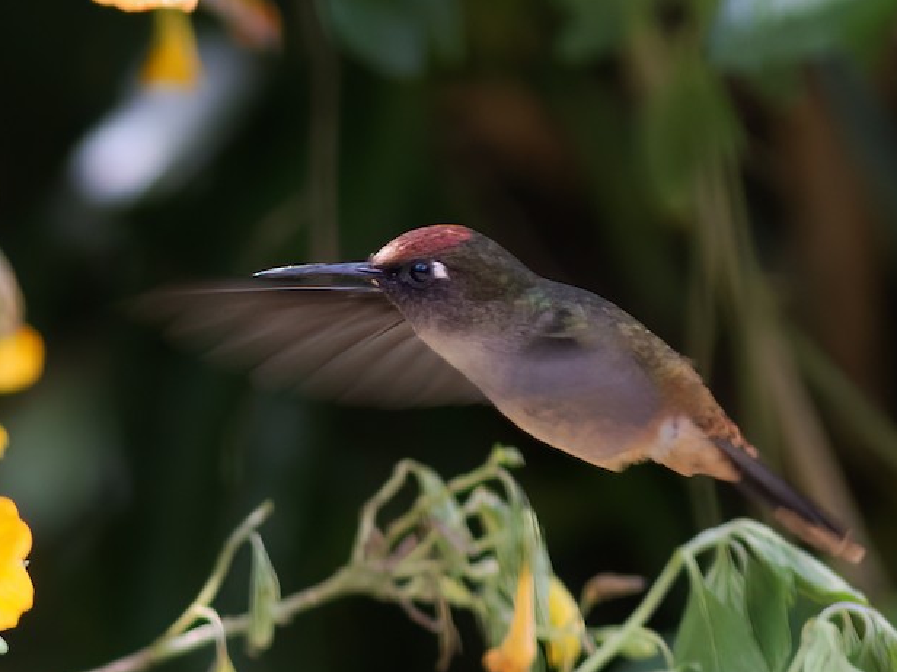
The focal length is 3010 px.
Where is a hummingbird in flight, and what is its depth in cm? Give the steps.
Location: (488, 355)
Edges: (157, 297), (859, 549)
Apparent size = √((859 − 157)² + (549 − 297)²) = 746 px
True size ≈ 9.4 cm
Distance from the camera = focal length × true size ÷ apparent size = 3010 × 9.4 ÷ 746 = 37.9 cm
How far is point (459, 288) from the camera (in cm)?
36.5
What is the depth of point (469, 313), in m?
0.37
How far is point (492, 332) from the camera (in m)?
0.37
